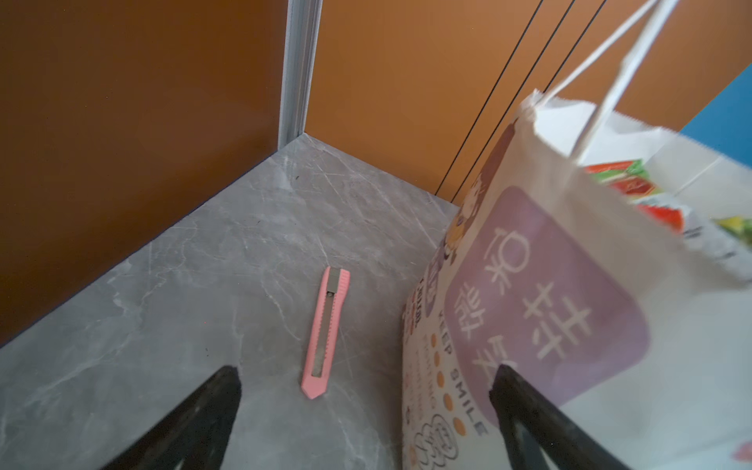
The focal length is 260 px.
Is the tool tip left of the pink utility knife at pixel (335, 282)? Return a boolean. false
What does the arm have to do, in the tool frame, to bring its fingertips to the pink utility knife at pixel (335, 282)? left by 0.036 meters, then down by 0.114 meters, then forward by 0.206 meters
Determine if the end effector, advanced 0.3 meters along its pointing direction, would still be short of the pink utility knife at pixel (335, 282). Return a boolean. false
